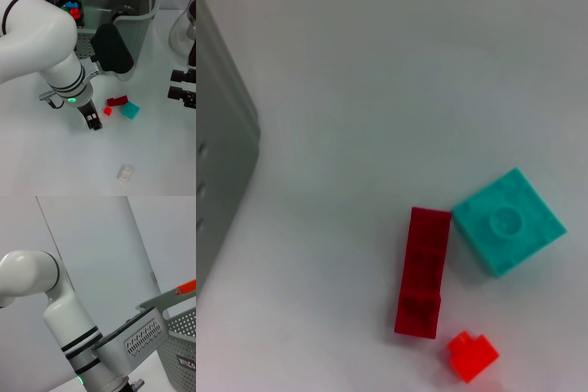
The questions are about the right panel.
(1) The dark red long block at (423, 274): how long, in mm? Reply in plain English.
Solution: I make the dark red long block at (423, 274) about 48 millimetres.
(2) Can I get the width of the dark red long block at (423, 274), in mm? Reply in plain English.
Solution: I'd say 15 millimetres.
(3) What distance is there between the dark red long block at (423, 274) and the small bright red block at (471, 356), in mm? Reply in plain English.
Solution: 34 millimetres
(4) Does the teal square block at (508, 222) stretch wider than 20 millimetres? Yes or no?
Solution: yes
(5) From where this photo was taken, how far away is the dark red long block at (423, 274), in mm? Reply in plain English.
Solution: 194 millimetres, roughly.
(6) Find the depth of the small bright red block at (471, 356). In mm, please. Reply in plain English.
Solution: The small bright red block at (471, 356) sits about 180 millimetres away.
